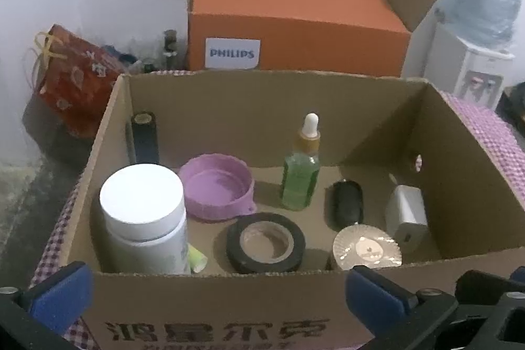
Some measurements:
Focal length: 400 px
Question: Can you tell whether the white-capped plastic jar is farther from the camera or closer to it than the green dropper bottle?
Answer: Closer.

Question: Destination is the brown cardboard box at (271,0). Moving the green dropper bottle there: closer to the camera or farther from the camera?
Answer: Farther.

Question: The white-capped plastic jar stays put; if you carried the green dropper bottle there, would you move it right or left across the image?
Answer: Left.

